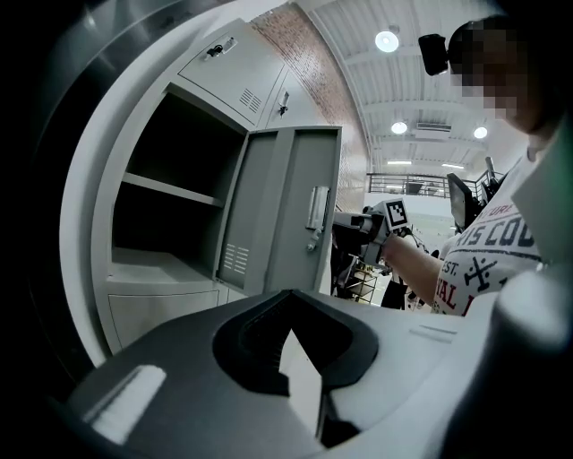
Given the door at 285,216 and the spot at pixel 252,118, return the one closer to the camera.
1. the spot at pixel 252,118
2. the door at 285,216
Answer: 2
Given the spot at pixel 279,102 and the spot at pixel 363,246, return the one closer to the camera.
1. the spot at pixel 279,102
2. the spot at pixel 363,246
Answer: 2
Given the spot at pixel 320,201 and the spot at pixel 250,134, return the one closer to the camera.
1. the spot at pixel 250,134
2. the spot at pixel 320,201
Answer: 2
Given the spot at pixel 209,240 and the spot at pixel 383,246, return the one closer to the camera.
1. the spot at pixel 383,246
2. the spot at pixel 209,240
Answer: 1
Let me check the distance from the door at 285,216 to the spot at pixel 363,246.
1. 0.094 m
2. 0.050 m
3. 0.179 m
Answer: 3
How far does the spot at pixel 252,118 sit from the spot at pixel 209,240?
1. 1.112 m
2. 0.387 m
3. 0.656 m
4. 0.228 m
Answer: 2
How far is the spot at pixel 250,134 from the spot at pixel 320,201?
1. 0.285 m
2. 0.173 m
Answer: 1
